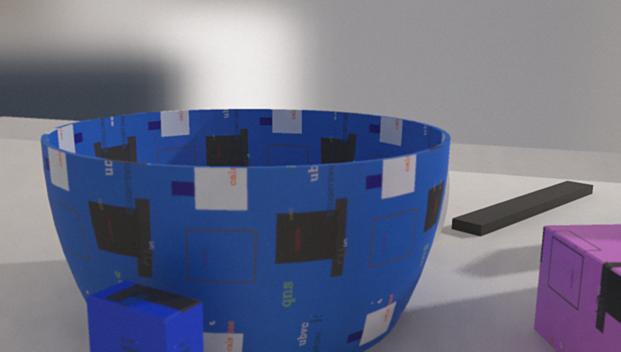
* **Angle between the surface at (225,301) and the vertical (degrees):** 14°
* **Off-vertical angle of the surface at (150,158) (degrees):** 7°
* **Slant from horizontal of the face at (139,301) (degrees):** 0°
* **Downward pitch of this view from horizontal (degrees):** 12°
